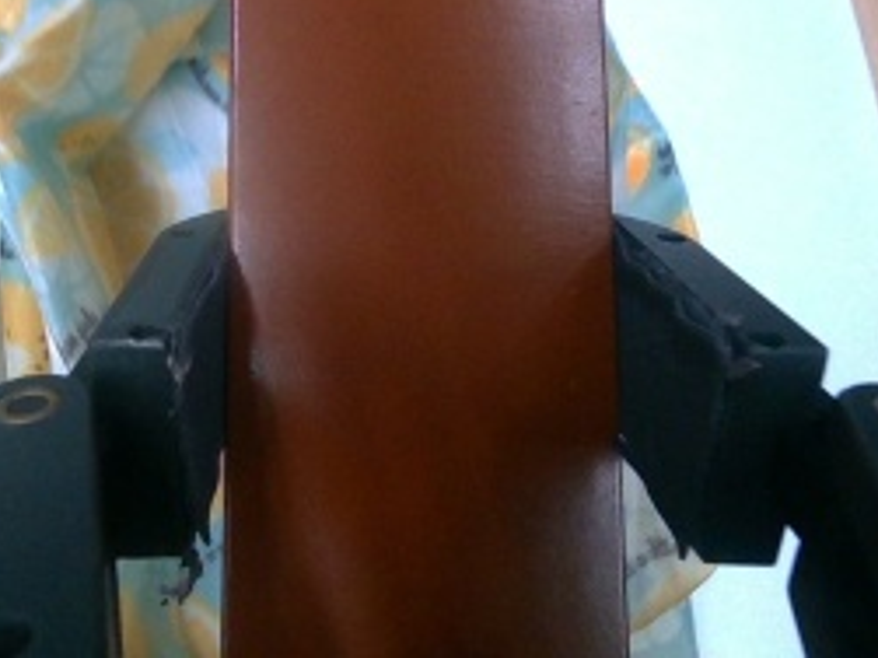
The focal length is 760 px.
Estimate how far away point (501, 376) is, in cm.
7.8
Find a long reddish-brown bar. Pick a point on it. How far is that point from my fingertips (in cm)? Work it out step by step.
Where the fingertips would meet: at (401, 282), depth ≈ 11.2 cm
Long reddish-brown bar: at (421, 460), depth ≈ 7.7 cm
Forward = object depth − fingertip depth = 7.7 − 11.2 = -3.5 cm
Right of the fingertips ≈ -0.1 cm
Down from the fingertips ≈ 1.6 cm
Distance = √(forward² + right² + down²) = √((-3.5)² + (-0.1)² + 1.6²) = 3.8 cm
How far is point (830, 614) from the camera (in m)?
0.063
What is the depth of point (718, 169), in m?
0.304
